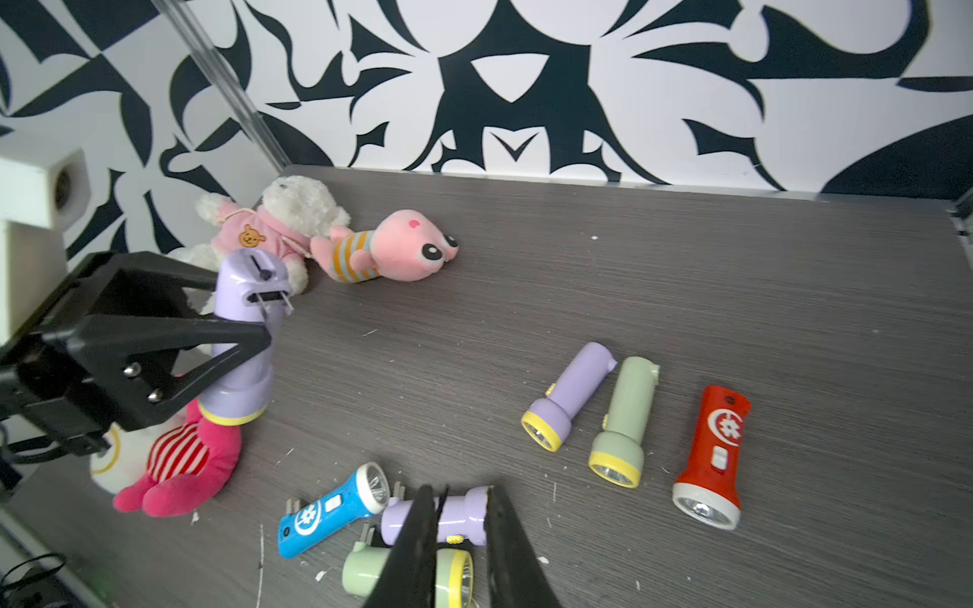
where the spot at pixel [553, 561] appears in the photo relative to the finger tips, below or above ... below
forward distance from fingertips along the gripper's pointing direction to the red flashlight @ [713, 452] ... 6.0 inches
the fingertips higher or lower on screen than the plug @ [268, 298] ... lower
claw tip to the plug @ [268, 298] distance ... 6.6 inches
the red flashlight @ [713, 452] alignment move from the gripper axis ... right 8.4 inches; down 6.0 inches
